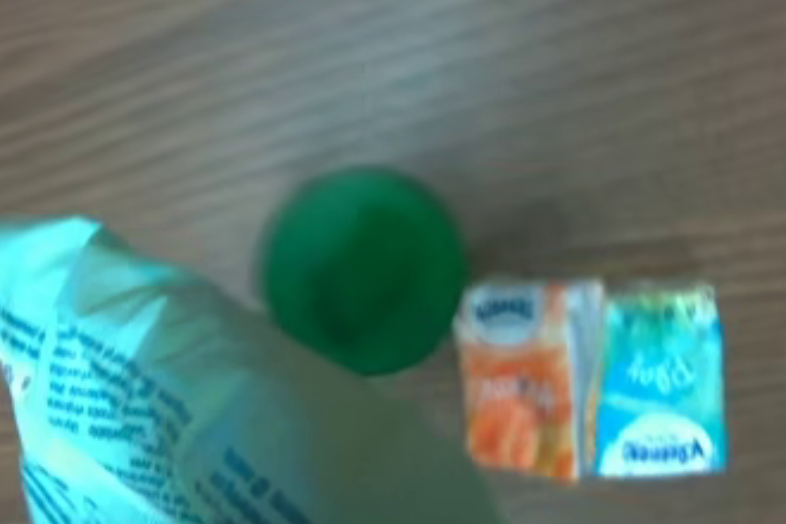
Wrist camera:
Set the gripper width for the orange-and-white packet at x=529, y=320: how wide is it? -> 4.9 cm
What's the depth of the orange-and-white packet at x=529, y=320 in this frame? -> 28.0 cm
